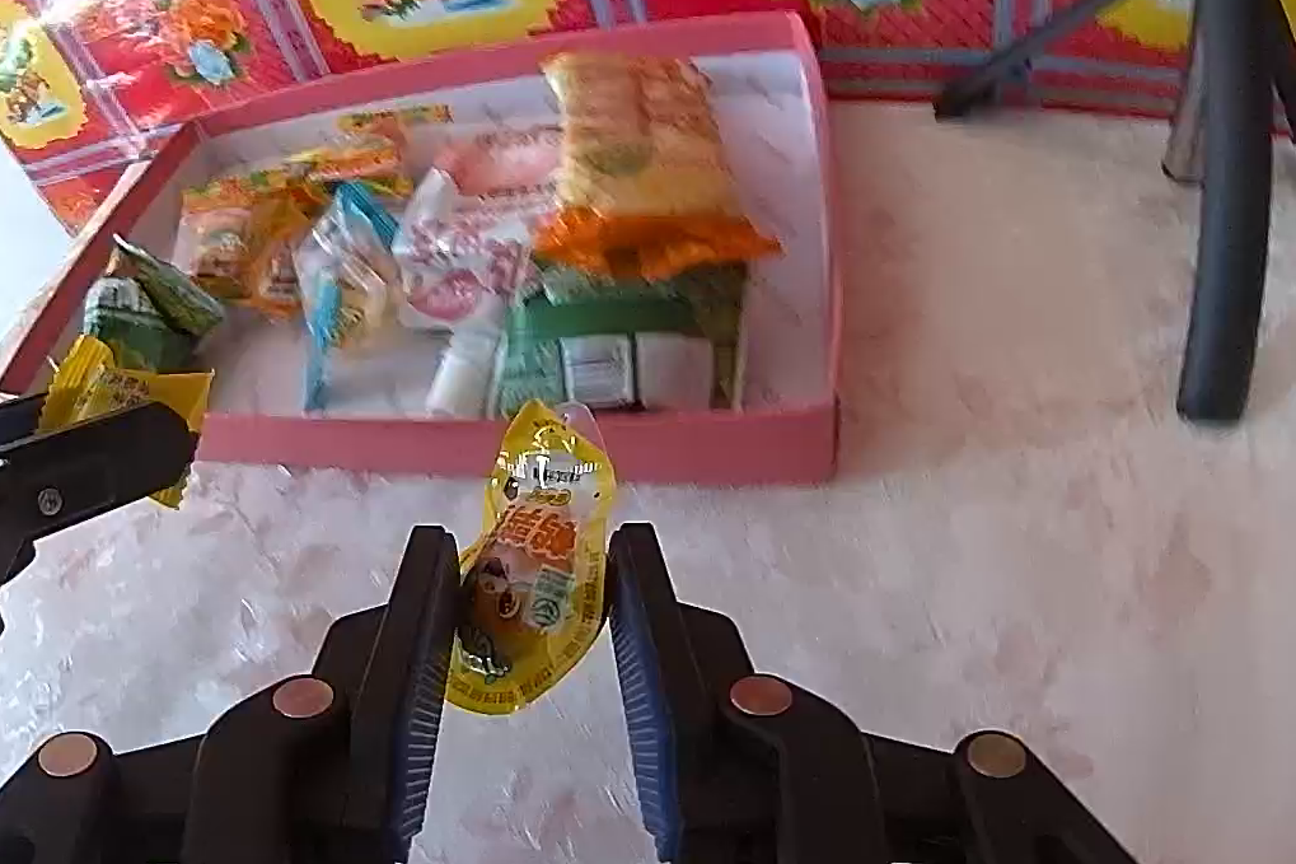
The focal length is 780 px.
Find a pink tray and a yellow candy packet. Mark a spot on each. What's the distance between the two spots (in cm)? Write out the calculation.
Pink tray: pixel (778, 443), depth ~ 15.7 cm
Yellow candy packet: pixel (532, 615), depth ~ 10.6 cm
Gap in the image plane ~ 5.4 cm
Depth gap = 15.7 - 10.6 = 5.1 cm
Total distance = sqrt(gap in the image plane**2 + depth gap**2) = sqrt(5.4**2 + 5.1**2) = 7.4 cm
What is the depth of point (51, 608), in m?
0.205
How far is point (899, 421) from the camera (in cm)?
17.3
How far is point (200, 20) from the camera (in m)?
0.318
